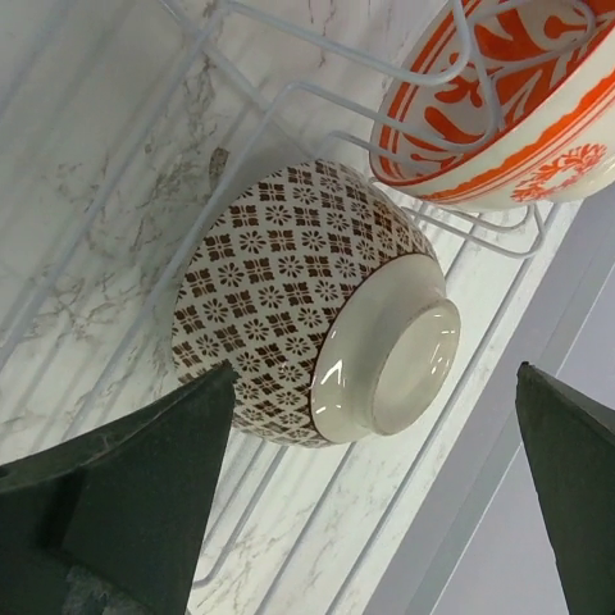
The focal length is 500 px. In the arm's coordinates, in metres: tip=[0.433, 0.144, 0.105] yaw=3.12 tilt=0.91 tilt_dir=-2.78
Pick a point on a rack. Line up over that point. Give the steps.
Rack: at (255, 464)
Where the gripper would land: (352, 367)
Error right in the picture ~ 0.012 m (measured in the arm's xy plane; from this camera angle, the point appears left of the landing spot)
Error up in the picture ~ -0.119 m
Picture right, in the arm's axes = (cos(yaw), sin(yaw)) = (cos(3.12), sin(3.12)) = (-1.000, 0.022)
Picture up, in the arm's axes = (-sin(yaw), cos(yaw)) = (-0.022, -1.000)
Move = error right * picture right + error up * picture up = 0.012 * (-1.000, 0.022) + (-0.119) * (-0.022, -1.000) = (-0.009, 0.119) m
Target = tip + move = (0.433, 0.144) + (-0.009, 0.119) = (0.424, 0.263) m
Distance to move = sqrt((-0.009)**2 + 0.119**2) = 0.119 m
Lined up already (within 0.02 m)? 0.119 >= 0.02, so no
